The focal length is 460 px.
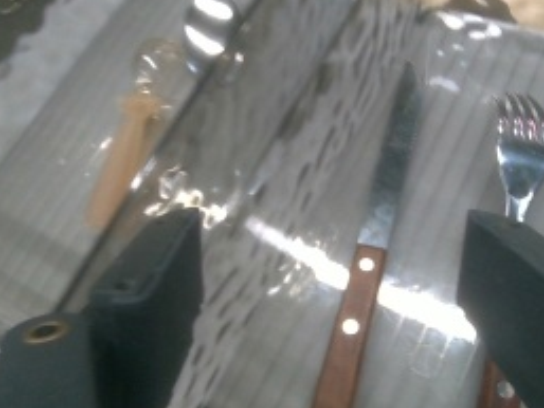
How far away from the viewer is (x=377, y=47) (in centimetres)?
21.4

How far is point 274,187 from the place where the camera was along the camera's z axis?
17.2 cm

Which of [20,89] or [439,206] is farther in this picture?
[20,89]

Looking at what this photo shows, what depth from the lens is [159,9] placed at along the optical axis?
12.03 inches

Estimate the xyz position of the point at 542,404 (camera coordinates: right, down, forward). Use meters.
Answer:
(0.044, 0.033, 0.072)

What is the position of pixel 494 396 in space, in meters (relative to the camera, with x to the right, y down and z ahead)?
(0.085, 0.073, 0.170)

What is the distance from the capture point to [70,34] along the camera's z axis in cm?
29.1

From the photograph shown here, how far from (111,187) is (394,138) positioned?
15.0cm

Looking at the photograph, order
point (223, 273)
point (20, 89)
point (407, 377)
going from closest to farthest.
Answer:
point (223, 273)
point (407, 377)
point (20, 89)

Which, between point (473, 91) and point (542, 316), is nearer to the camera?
point (542, 316)

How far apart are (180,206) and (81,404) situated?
13.7cm

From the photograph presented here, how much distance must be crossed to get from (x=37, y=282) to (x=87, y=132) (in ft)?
0.298

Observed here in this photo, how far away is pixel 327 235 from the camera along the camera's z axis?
0.714ft

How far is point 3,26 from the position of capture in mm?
253

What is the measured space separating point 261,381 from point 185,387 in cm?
3.7

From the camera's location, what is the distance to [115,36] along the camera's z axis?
30.4cm

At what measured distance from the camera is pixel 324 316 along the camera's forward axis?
0.203 meters
